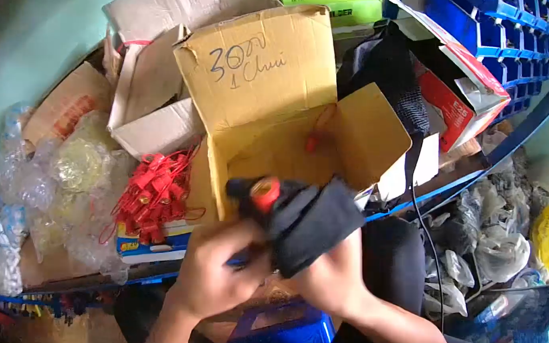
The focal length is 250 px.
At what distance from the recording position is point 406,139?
10.00 inches

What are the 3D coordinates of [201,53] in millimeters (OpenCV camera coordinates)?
(-83, -139, 255)

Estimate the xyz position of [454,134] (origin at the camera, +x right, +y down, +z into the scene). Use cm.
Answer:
(31.8, -6.9, 34.5)

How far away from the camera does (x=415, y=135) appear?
0.281 m

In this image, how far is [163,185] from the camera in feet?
1.046

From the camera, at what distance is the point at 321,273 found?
17.4cm

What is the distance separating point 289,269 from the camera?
0.163 m

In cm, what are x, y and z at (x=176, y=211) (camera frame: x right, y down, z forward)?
(-13.7, 5.5, 32.2)

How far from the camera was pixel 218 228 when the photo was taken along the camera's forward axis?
192 millimetres

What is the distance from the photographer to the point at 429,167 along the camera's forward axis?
0.362m

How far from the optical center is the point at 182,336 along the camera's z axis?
0.677ft

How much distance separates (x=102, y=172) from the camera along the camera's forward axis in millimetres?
349
